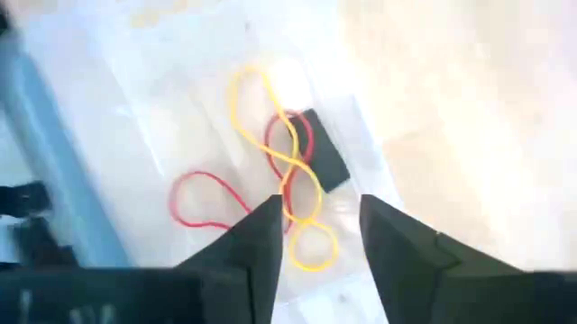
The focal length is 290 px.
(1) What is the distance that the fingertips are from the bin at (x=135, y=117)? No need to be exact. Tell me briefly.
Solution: My estimate: 0.15 m.
